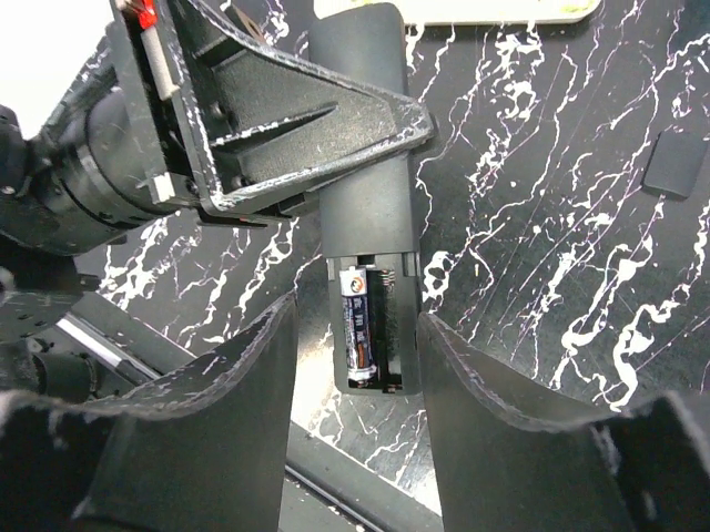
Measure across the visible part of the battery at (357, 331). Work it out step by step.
Actual size ≈ 4.4 cm
Opposite edges: (351, 268), (363, 383)
Size in pixels = √((363 − 351)² + (383 − 268)²) = 116 px
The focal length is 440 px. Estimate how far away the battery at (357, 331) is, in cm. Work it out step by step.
Distance = focal length × actual size ÷ size in pixels = 440 × 4.4 ÷ 116 = 16.7 cm
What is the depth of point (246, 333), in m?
0.122
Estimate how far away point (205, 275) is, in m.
0.452
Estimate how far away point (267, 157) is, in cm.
16.6
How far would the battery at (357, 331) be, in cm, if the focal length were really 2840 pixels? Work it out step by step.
Distance = focal length × actual size ÷ size in pixels = 2840 × 4.4 ÷ 116 = 107.7 cm
